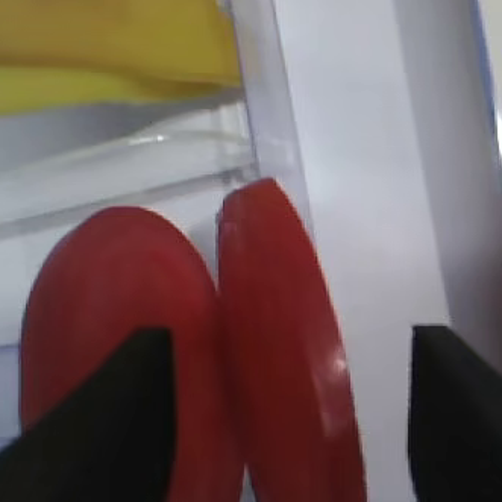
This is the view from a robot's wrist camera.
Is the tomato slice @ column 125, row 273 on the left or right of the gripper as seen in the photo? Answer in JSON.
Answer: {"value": "left"}
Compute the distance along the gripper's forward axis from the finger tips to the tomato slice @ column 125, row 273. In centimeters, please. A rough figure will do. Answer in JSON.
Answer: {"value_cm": 4}
